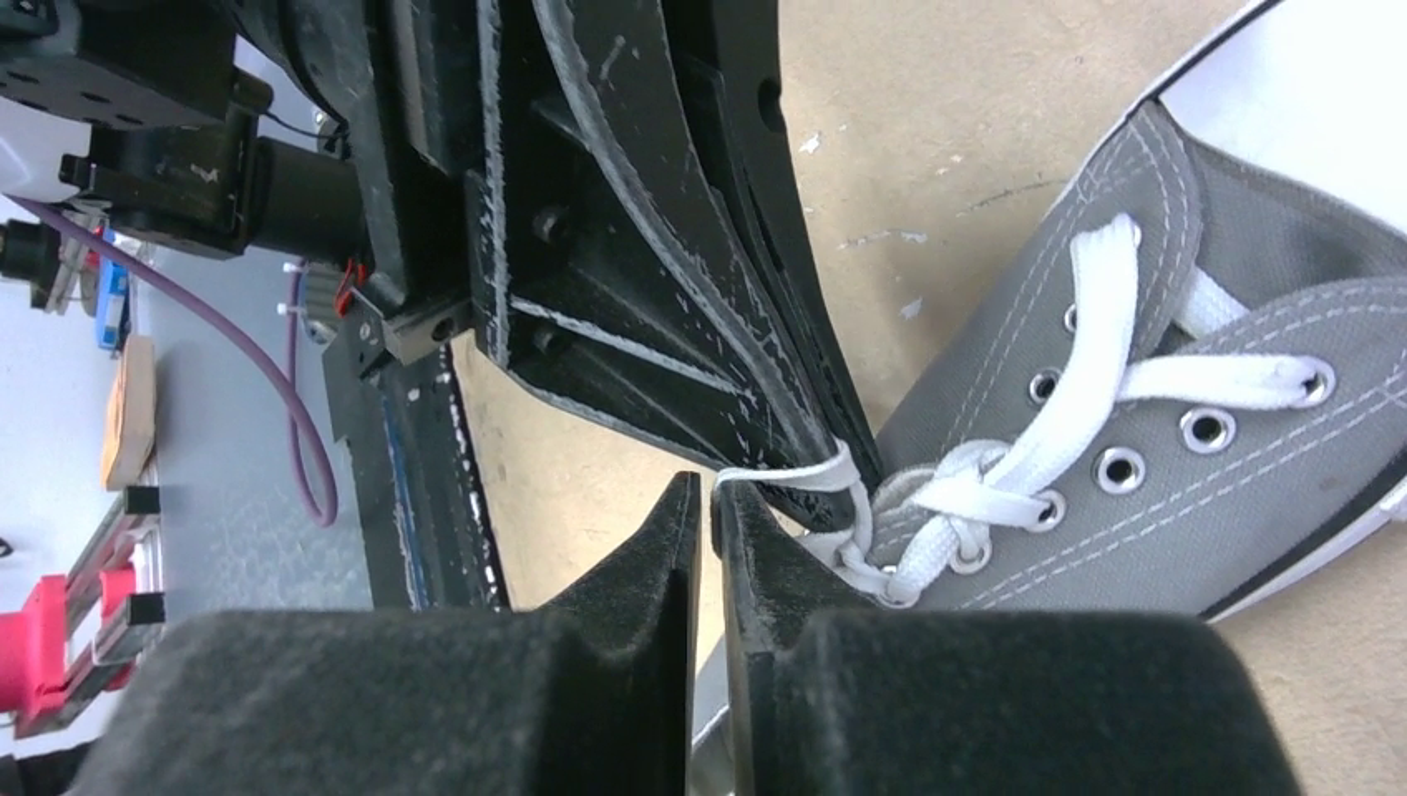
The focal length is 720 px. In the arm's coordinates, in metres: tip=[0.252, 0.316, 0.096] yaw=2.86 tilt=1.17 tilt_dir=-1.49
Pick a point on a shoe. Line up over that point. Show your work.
Shoe: at (1145, 438)
Spot straight below the gripper: (898, 491)
Offset right in the image ≈ 0.073 m
Offset up in the image ≈ 0.008 m
Image right, in the arm's axes = (cos(yaw), sin(yaw)) = (cos(2.86), sin(2.86)) = (-0.961, 0.278)
Image up, in the arm's axes = (-sin(yaw), cos(yaw)) = (-0.278, -0.961)
Move = offset right * image right + offset up * image up = 0.073 * (-0.961, 0.278) + 0.008 * (-0.278, -0.961) = (-0.072, 0.013) m
New position = tip + move = (0.252, 0.316) + (-0.072, 0.013) = (0.180, 0.329) m
Length of the move = sqrt((-0.072)^2 + 0.013^2) = 0.073 m
Lined up before the move (within 0.02 m)? 0.073 >= 0.02, so no
